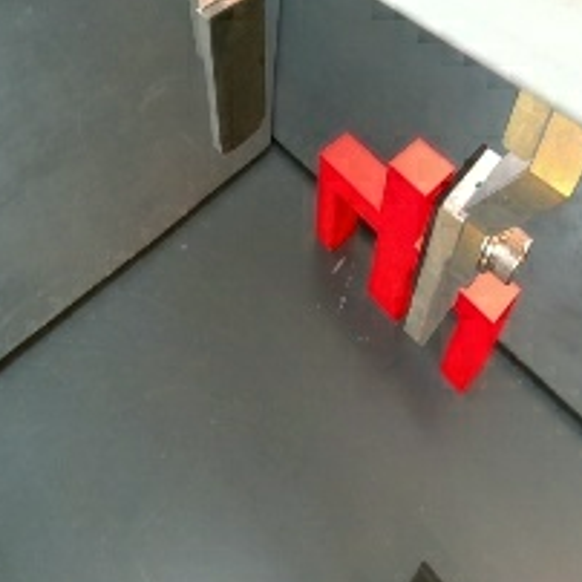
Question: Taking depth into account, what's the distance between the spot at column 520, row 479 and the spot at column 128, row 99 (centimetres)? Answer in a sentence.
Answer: The vector from the spot at column 520, row 479 to the spot at column 128, row 99 has a length of 36.3 cm.

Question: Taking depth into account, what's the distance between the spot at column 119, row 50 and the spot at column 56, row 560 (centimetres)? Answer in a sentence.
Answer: The vector from the spot at column 119, row 50 to the spot at column 56, row 560 has a length of 28.5 cm.

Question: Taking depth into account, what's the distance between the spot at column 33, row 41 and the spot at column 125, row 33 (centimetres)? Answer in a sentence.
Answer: The vector from the spot at column 33, row 41 to the spot at column 125, row 33 has a length of 6.8 cm.

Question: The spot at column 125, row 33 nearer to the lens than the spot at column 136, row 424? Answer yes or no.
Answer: No

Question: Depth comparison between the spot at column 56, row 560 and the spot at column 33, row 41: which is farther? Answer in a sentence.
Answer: Measured from the camera, the farther of the spot at column 56, row 560 and the spot at column 33, row 41 is the spot at column 33, row 41.

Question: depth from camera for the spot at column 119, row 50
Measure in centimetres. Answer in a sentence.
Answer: As far as I can tell, the spot at column 119, row 50 is 36.5 cm from the camera.

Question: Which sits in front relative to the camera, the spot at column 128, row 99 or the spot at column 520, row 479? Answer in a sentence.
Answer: Measured from the camera, the closer of the spot at column 128, row 99 and the spot at column 520, row 479 is the spot at column 520, row 479.

